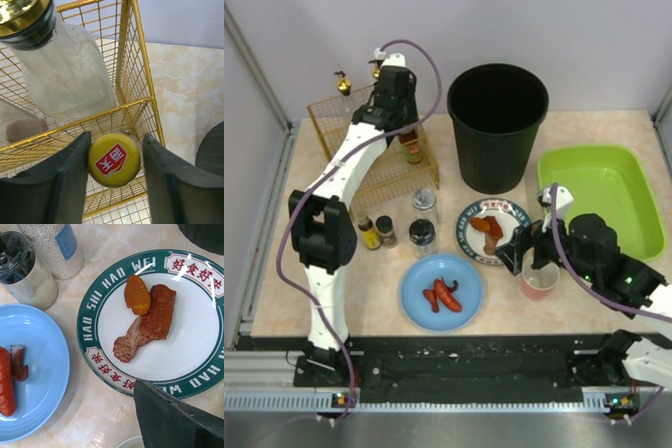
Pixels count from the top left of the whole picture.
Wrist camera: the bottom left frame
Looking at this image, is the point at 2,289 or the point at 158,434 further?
the point at 2,289

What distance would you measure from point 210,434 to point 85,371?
0.923 ft

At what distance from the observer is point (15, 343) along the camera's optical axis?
1.234 feet

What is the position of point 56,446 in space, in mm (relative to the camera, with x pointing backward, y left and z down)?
(-325, 71, 143)

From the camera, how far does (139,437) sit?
0.727 ft

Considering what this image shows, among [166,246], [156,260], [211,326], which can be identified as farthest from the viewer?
[166,246]

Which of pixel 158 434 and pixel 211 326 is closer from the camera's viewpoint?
pixel 158 434

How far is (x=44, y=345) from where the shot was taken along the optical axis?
1.201 feet

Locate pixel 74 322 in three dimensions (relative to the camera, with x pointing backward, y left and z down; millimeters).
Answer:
(-380, 55, -19)

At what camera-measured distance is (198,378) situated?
1.037ft

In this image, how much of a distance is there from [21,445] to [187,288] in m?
0.302

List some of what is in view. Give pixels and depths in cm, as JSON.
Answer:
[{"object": "blue plate", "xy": [42, 342], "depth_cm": 36.9}]

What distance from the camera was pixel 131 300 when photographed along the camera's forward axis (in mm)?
343

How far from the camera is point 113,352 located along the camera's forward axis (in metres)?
0.346

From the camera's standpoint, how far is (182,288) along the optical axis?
1.200 ft

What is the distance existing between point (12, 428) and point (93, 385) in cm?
12.4

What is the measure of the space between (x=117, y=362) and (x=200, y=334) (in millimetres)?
105

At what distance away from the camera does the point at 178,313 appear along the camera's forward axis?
1.169 feet
